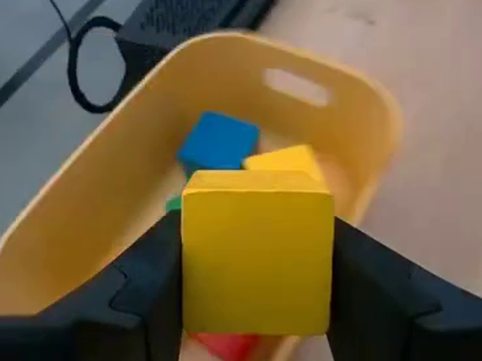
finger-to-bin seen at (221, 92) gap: 11 cm
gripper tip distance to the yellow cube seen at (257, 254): 3 cm
